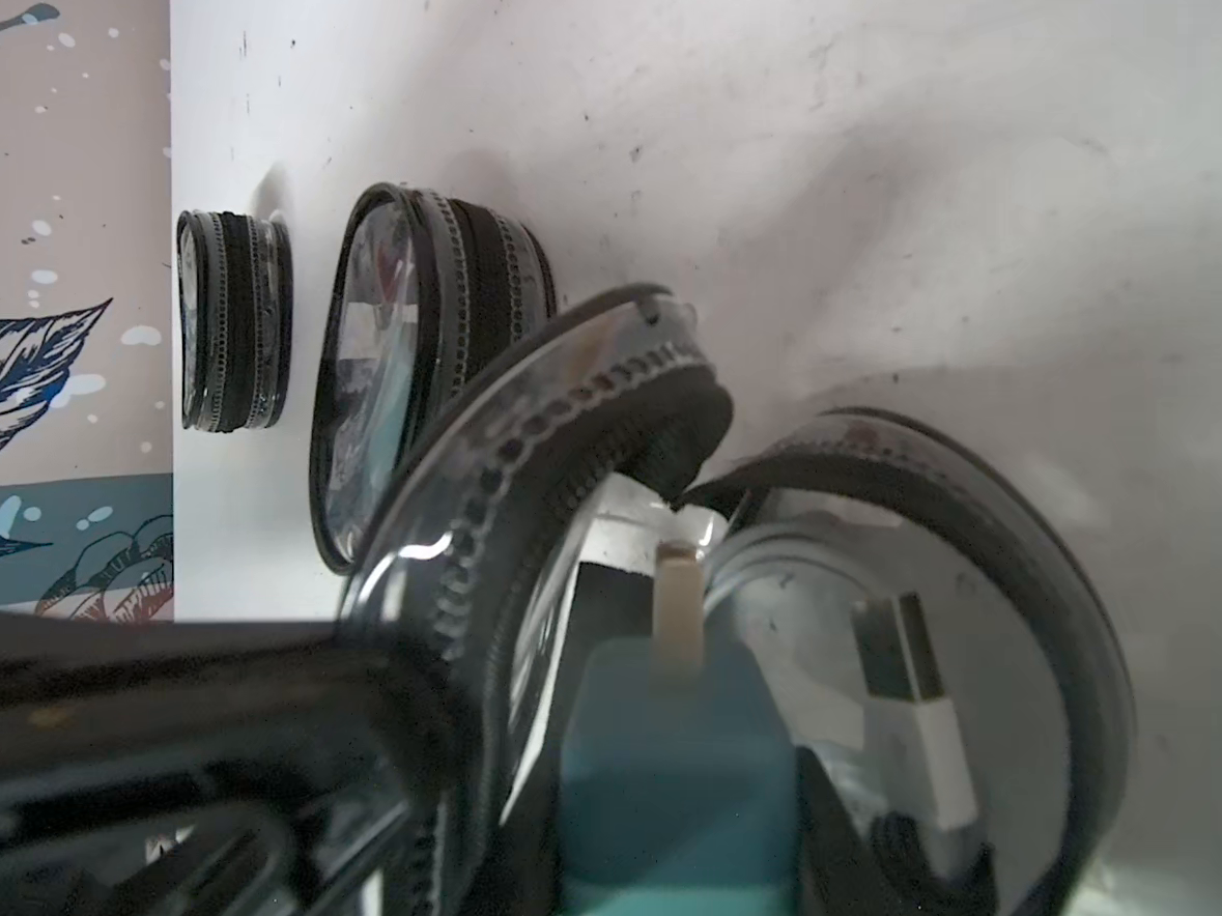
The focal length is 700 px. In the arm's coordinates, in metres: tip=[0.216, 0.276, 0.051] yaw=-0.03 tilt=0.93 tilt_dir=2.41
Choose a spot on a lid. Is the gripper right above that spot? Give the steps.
Lid: pixel (514, 438)
Where the gripper would land: (677, 784)
Offset right in the image ≈ 0.012 m, ignoring height (the point only appears left of the landing spot because of the viewpoint)
Offset up in the image ≈ 0.044 m
Image right, in the arm's axes = (cos(yaw), sin(yaw)) = (cos(-0.03), sin(-0.03)) = (1.000, -0.030)
Image up, in the arm's axes = (-sin(yaw), cos(yaw)) = (0.030, 1.000)
Move = offset right × image right + offset up × image up = 0.012 × (1.000, -0.030) + 0.044 × (0.030, 1.000) = (0.013, 0.044) m
New position = tip + move = (0.216, 0.276) + (0.013, 0.044) = (0.229, 0.320) m
Length of the move = √(0.013² + 0.044²) = 0.046 m
Lined up (within 0.02 m)? 0.046 ≥ 0.02, so no
